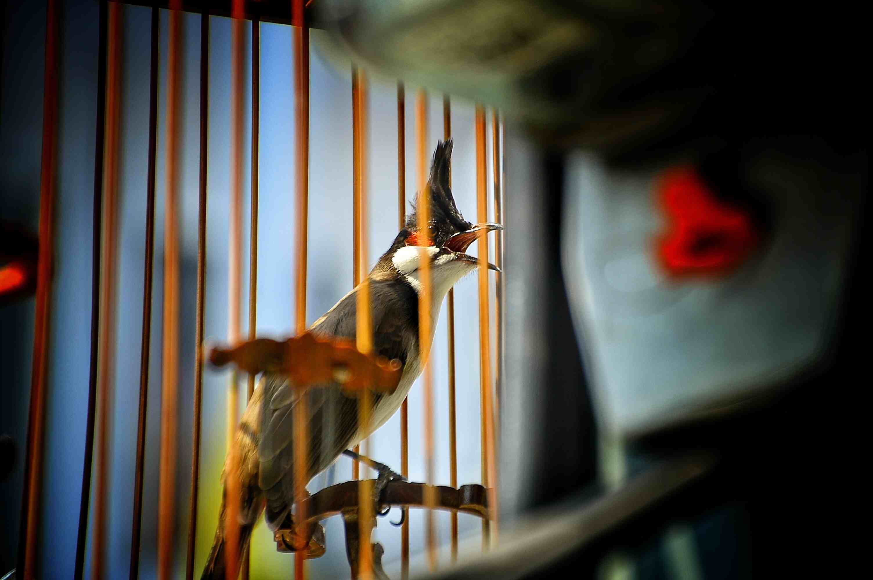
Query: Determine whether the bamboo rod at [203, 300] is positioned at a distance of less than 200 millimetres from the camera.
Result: No
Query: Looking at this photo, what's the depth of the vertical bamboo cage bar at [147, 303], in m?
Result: 0.48 metres
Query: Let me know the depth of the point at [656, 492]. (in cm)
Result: 39 centimetres
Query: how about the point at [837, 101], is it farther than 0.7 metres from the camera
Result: No
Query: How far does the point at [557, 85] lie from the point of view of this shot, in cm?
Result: 42 centimetres
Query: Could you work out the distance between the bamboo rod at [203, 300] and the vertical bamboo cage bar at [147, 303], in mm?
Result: 23 millimetres
